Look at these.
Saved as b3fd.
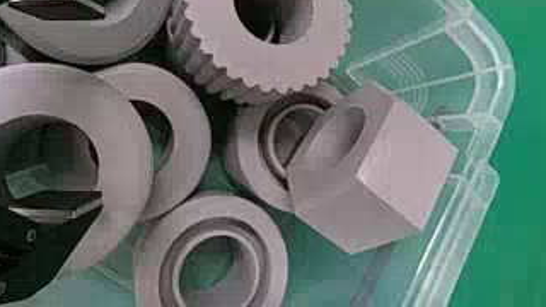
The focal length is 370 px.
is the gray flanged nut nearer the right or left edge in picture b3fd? right
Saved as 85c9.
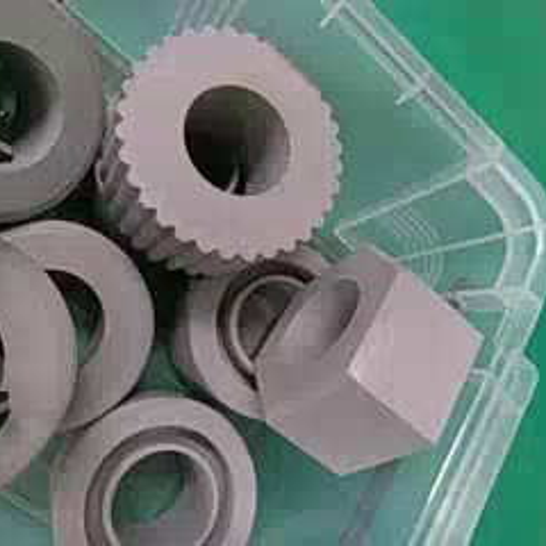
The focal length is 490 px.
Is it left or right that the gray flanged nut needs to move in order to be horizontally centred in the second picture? left
